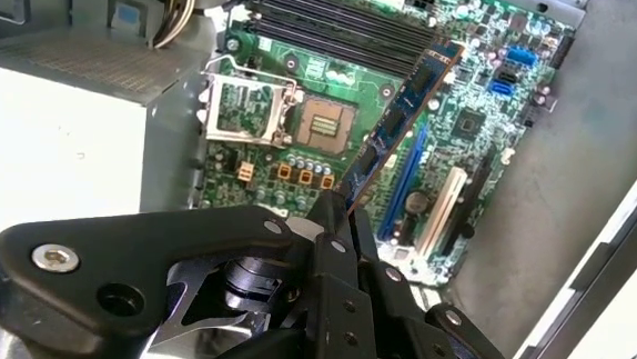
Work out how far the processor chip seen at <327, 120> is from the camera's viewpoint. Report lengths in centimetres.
around 34.3 cm

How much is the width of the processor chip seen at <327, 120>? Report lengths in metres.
around 0.038 m

